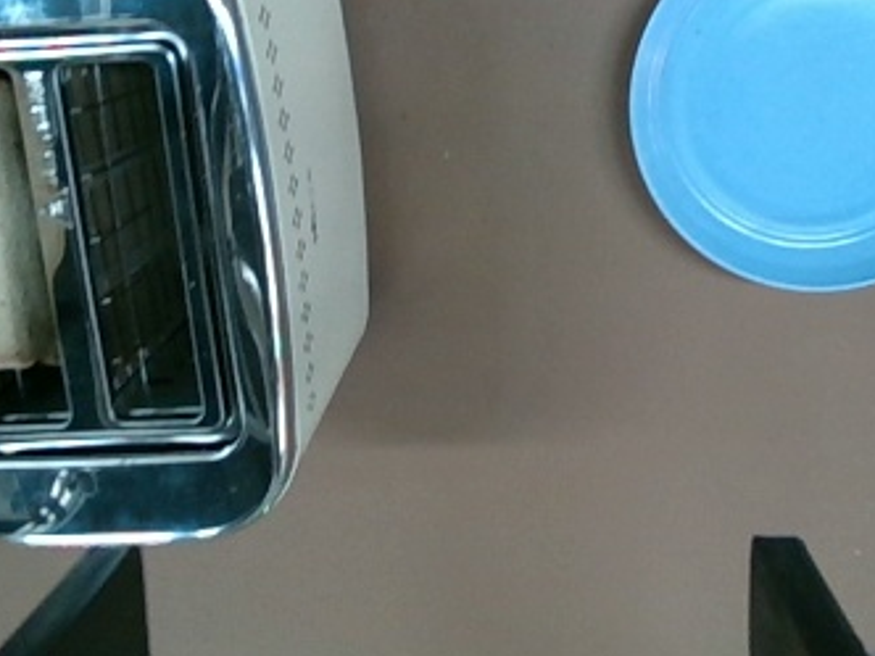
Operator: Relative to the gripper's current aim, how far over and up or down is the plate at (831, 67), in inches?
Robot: right 6.6 inches; up 3.4 inches
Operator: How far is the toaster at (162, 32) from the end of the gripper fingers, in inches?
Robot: 9.6 inches
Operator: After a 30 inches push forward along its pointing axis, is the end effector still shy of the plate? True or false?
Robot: false
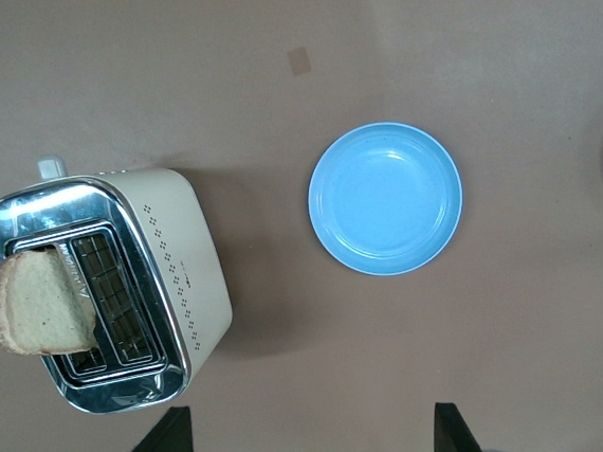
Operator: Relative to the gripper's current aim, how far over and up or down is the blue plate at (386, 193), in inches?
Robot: right 2.7 inches; up 4.5 inches
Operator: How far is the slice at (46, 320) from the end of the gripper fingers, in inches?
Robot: 13.8 inches
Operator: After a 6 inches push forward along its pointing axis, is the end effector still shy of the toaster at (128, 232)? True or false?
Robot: true
